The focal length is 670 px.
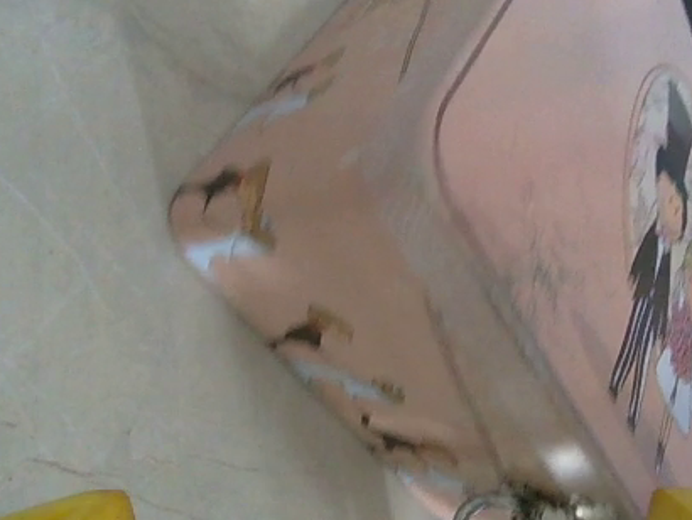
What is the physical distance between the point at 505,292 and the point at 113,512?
0.080 meters

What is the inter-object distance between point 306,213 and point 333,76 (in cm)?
5.0

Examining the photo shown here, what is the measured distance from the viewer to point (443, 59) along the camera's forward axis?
130 mm

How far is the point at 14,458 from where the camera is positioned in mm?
143

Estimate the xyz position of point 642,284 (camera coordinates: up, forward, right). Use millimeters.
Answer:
(-7, 181, 83)

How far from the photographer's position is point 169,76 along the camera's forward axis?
0.179 m

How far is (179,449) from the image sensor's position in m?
0.171

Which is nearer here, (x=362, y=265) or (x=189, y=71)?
(x=362, y=265)

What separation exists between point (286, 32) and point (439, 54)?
3.55 inches

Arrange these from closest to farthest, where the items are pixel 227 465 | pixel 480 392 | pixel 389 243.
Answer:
pixel 389 243 → pixel 480 392 → pixel 227 465

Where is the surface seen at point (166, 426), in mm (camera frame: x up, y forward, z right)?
(-42, 169, -45)

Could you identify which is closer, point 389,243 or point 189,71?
point 389,243

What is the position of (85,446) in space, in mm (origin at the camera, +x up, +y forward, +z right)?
(-43, 154, -60)

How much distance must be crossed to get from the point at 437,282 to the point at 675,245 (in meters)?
0.116

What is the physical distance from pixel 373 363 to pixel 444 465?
0.168ft

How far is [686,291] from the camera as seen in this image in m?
0.208

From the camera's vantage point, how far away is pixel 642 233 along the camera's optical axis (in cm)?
18.4

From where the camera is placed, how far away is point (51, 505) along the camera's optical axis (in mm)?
86

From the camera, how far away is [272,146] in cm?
15.4

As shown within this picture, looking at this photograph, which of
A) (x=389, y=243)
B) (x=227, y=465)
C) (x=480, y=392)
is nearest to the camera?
(x=389, y=243)

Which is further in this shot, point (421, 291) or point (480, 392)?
point (480, 392)

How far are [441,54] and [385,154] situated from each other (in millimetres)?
29

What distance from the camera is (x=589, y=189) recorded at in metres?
0.162
